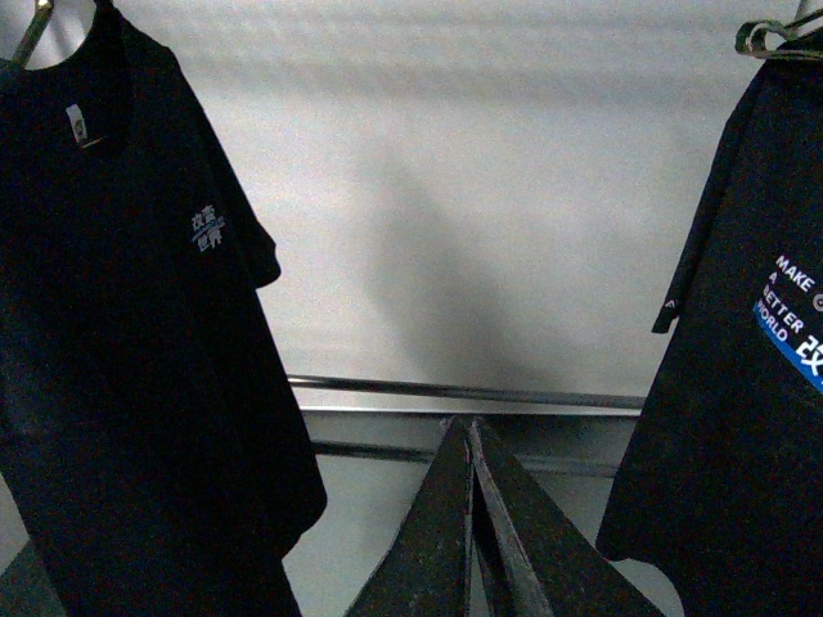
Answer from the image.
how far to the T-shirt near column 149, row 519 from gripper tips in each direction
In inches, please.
6.5 inches left, then 7.4 inches down, then 4.9 inches forward

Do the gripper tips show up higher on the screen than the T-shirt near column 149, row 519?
yes

